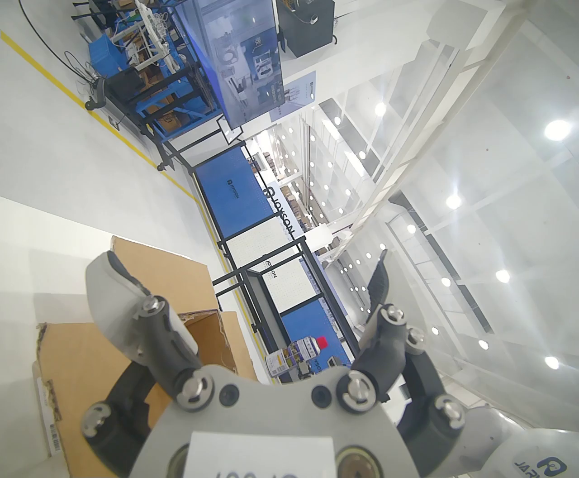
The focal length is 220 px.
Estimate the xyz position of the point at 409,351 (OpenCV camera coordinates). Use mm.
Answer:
(48, 39, 76)

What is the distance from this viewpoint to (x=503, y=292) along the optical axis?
13.672 ft

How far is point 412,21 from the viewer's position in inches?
119.52

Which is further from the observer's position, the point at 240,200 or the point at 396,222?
the point at 396,222

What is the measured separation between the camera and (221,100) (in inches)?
93.62

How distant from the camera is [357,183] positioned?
5421 millimetres

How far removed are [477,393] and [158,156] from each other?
26.536 ft

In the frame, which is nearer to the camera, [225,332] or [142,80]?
[225,332]

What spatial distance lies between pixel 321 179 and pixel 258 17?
4.229 metres

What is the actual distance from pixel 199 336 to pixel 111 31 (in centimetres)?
435.4

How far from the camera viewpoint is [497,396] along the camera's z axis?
440.0 centimetres

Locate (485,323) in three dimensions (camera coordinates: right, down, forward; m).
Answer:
(4.905, 1.899, 4.765)

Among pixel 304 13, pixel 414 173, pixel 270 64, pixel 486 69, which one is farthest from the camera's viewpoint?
pixel 414 173

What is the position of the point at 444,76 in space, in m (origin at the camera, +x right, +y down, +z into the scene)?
(3.219, -3.197, 3.853)

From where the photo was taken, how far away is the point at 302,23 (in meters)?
2.739

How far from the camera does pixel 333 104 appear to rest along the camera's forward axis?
15.684 feet

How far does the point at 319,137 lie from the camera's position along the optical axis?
5.254 m

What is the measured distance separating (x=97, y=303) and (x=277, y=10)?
4.128m

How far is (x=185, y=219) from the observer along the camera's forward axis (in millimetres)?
2698

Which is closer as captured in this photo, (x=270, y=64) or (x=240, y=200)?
(x=270, y=64)

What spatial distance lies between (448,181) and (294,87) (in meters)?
3.812

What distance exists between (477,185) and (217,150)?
16.632 ft

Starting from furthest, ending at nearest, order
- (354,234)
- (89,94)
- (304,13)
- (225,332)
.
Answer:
(354,234)
(304,13)
(89,94)
(225,332)
